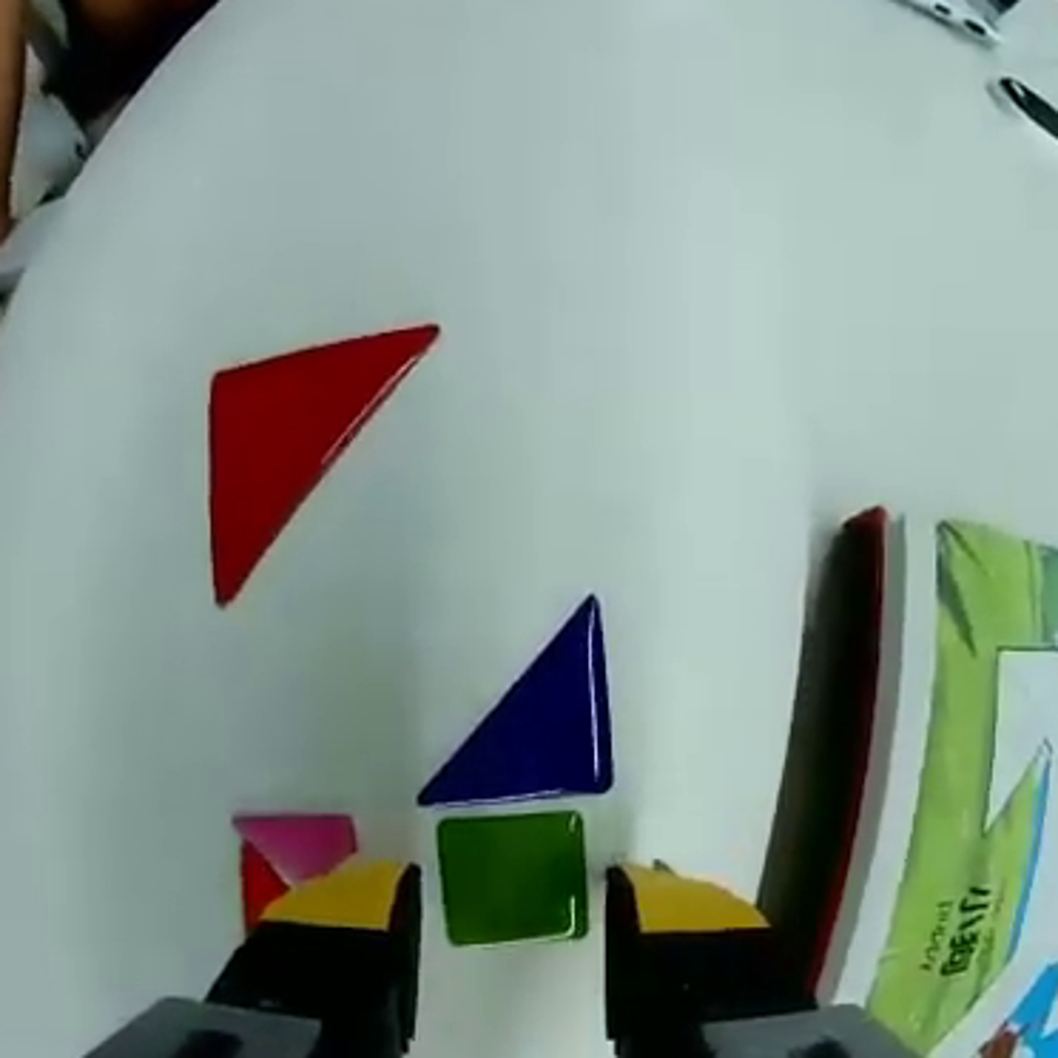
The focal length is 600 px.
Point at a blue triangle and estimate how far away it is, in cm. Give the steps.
Position in the image: (538, 743)
Endpoints: (504, 698), (608, 786)
Size in the image = sqrt((608 - 504)^2 + (786 - 698)^2) = 136 px
Physical size ≈ 3.0 cm
Depth = focal length * physical size / size in the image = 600 * 3.0 / 136 = 13.2 cm
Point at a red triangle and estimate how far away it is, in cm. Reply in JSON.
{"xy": [285, 416], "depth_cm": 13.4}
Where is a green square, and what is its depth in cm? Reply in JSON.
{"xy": [513, 868], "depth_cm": 12.3}
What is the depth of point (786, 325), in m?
0.138
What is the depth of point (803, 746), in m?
0.125
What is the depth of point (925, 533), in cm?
10.8
